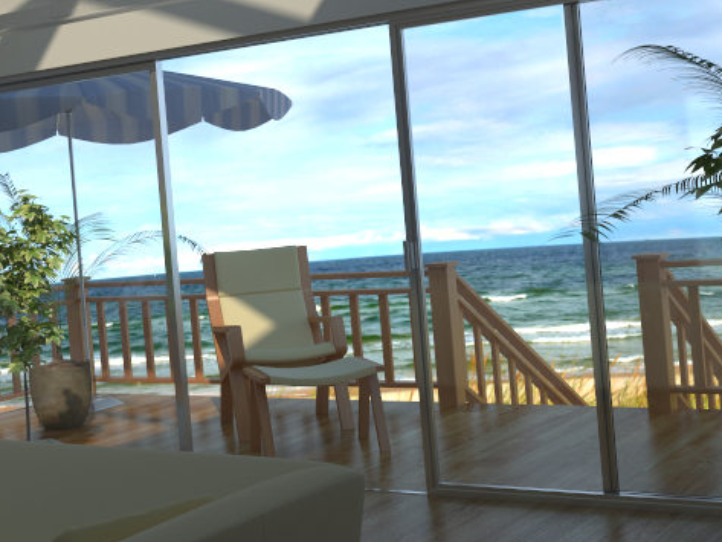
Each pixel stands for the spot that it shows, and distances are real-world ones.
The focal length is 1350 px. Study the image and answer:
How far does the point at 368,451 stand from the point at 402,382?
1.36 metres

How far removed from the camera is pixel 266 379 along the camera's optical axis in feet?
21.4

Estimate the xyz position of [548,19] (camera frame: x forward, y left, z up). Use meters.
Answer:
(5.30, -0.72, 0.97)

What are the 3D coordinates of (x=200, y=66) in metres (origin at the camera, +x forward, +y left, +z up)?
(12.59, 1.50, 1.92)

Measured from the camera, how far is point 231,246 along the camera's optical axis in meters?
12.7

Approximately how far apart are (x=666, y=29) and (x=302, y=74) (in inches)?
304

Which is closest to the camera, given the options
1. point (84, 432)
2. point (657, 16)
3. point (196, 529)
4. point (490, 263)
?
point (196, 529)

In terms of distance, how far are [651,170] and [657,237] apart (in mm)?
250

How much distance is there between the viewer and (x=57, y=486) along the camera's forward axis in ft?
11.6

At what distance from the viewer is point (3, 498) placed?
3.58 metres

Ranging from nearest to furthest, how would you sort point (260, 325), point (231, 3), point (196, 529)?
point (196, 529) < point (231, 3) < point (260, 325)

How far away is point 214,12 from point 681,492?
9.11 ft

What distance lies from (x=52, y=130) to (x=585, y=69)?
2.78 meters

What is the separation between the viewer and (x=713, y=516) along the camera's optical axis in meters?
5.16

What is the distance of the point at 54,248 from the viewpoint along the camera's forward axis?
674 cm

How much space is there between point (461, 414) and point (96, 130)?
7.52 feet

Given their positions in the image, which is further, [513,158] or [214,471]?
[513,158]

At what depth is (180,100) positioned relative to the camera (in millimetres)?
7586

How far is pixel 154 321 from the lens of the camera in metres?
6.46

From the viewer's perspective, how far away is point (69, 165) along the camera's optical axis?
21.8 feet

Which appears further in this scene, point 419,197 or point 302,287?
point 302,287

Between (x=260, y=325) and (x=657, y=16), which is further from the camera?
(x=260, y=325)

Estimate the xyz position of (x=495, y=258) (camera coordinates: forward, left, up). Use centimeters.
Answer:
(551, -53, 5)
